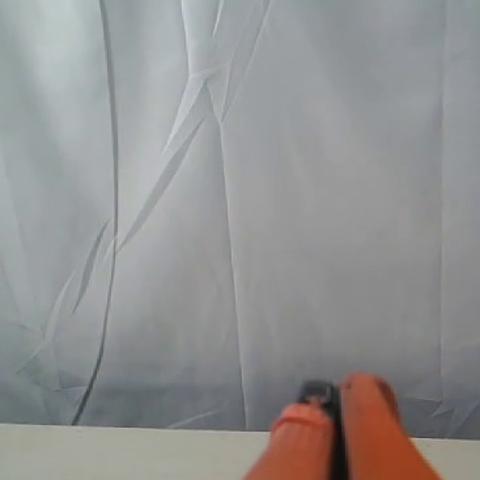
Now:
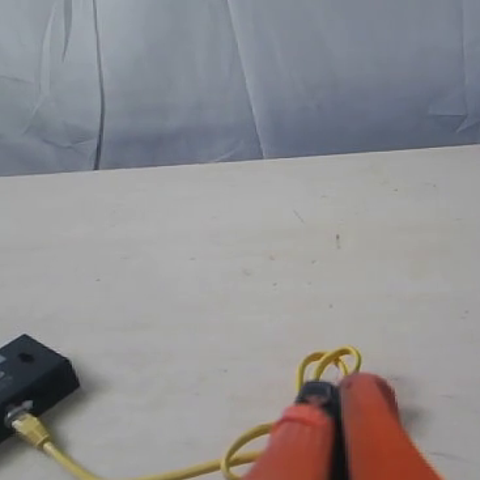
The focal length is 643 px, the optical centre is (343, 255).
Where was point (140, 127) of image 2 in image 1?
[132, 380]
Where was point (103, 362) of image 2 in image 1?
out of view
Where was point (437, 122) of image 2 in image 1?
[414, 405]
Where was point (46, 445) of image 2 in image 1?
out of view
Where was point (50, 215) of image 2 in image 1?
[29, 478]
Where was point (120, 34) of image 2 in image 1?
[130, 300]
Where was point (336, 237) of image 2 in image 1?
out of view
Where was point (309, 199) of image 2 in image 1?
out of view
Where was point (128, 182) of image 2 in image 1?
[112, 444]
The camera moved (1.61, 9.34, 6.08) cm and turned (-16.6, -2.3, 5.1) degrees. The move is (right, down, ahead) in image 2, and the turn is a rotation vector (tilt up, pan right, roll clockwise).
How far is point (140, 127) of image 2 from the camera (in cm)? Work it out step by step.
Match in image 1: (132, 380)
Lens distortion: small
Corrected for the turn = (132, 380) rotated by (16.6, 2.3, -5.1) degrees = (167, 208)
Shift in y = 208 - 127 = 81 px
Pixels from centre = 208 - 255 = -47 px
Depth = (focal length * move down - pixels from centre * move ahead) / shift = (643 * 9.34 - (-47) * 6.08) / 81 = (6005.62 - (-285.76)) / 81 = 6291.38 / 81 = 77.7 cm
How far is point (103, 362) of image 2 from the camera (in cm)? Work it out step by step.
Match in image 1: out of view, so can't triangulate
Estimated depth ~ 43.8 cm
